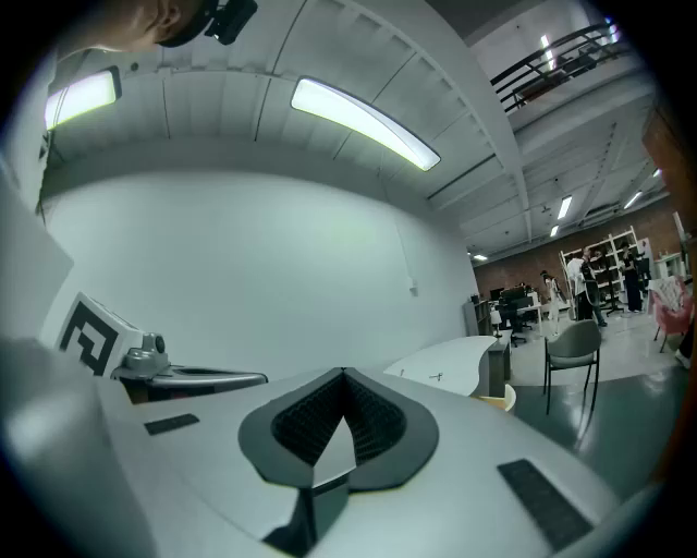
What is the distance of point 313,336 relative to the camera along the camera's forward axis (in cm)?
88.2

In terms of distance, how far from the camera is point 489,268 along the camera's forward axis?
4.75 meters

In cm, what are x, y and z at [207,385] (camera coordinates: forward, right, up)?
(9.5, -10.7, -7.6)

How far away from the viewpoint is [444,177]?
65.57 inches

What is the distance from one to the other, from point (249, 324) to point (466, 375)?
1.10 meters

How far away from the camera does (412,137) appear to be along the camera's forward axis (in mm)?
859

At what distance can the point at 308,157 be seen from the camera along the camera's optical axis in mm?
1160

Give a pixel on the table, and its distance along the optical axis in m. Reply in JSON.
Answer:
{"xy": [452, 360], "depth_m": 0.910}

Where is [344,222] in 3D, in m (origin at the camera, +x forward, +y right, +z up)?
(1.182, -0.004, 0.476)

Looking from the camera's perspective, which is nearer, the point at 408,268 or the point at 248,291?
the point at 248,291

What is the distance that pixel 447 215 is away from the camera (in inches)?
93.19

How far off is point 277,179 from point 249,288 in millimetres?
772

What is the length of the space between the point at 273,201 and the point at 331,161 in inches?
29.69

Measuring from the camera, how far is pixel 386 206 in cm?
150.1

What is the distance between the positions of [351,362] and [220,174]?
142.8 centimetres

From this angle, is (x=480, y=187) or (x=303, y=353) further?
(x=480, y=187)

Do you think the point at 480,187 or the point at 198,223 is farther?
the point at 480,187

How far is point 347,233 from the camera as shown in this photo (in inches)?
46.10
